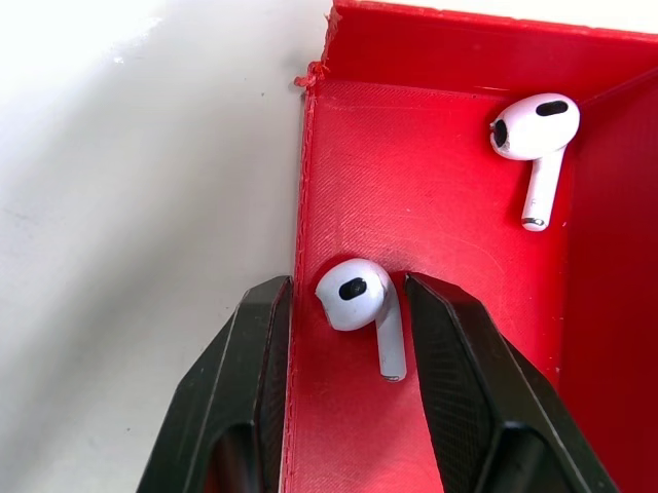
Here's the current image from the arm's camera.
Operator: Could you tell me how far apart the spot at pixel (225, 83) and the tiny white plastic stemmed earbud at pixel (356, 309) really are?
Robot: 63 mm
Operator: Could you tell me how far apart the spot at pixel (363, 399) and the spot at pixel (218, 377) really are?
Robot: 48 mm
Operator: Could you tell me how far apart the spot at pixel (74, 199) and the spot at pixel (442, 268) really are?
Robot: 93 mm
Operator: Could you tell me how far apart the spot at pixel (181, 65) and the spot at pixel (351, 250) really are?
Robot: 62 mm
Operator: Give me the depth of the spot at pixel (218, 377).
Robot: 62 mm
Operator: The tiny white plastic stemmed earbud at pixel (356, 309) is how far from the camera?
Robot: 91 mm
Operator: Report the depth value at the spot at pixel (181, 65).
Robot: 100 mm
